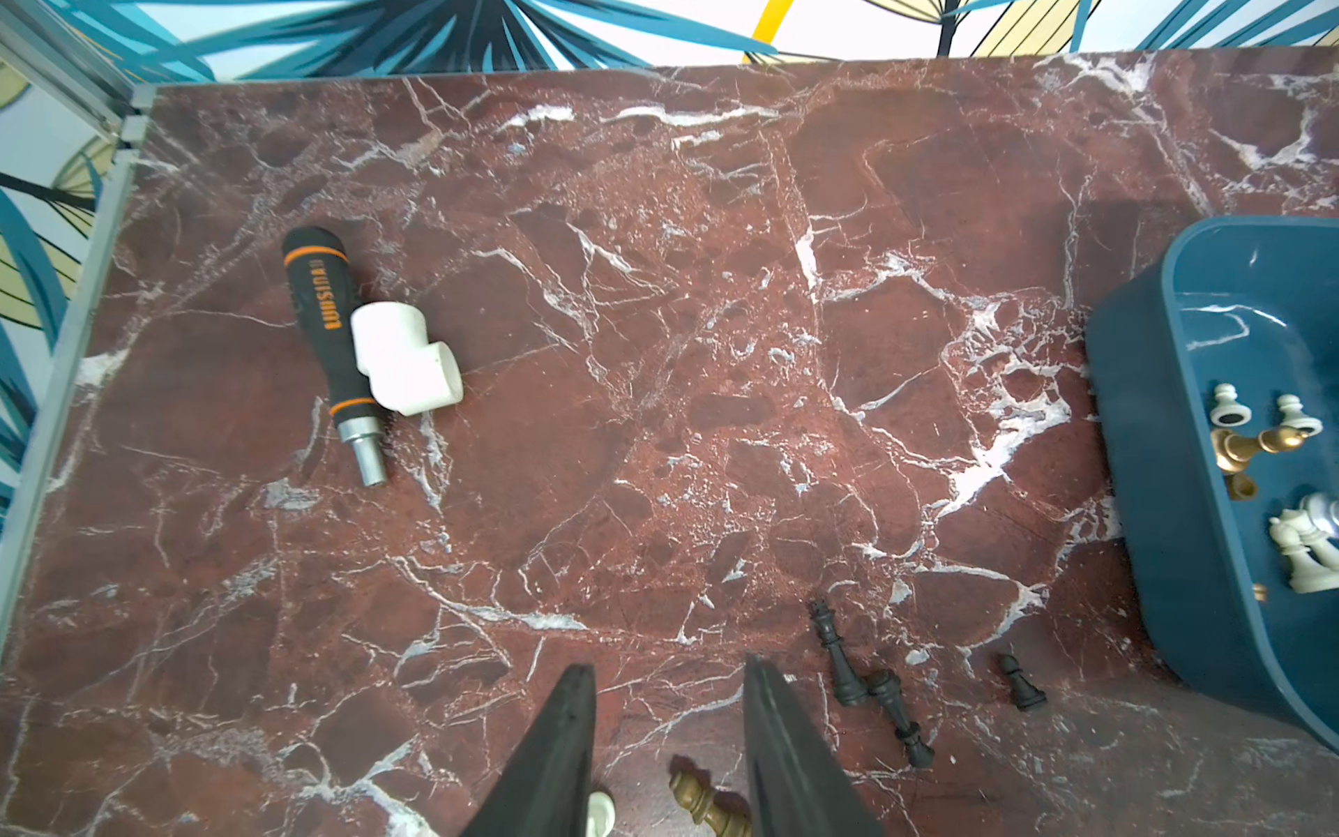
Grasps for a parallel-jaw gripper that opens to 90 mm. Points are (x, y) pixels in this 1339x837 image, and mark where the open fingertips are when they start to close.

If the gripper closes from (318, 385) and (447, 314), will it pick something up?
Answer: Yes

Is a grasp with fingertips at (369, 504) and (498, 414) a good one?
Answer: No

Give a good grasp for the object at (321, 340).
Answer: [[315, 377], [448, 320]]

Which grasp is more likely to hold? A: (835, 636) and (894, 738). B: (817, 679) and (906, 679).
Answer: B

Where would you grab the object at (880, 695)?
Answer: [[832, 726], [891, 643]]

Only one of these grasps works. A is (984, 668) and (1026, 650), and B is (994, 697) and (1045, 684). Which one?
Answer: B

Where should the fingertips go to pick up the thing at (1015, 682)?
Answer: [[992, 695], [1039, 675]]

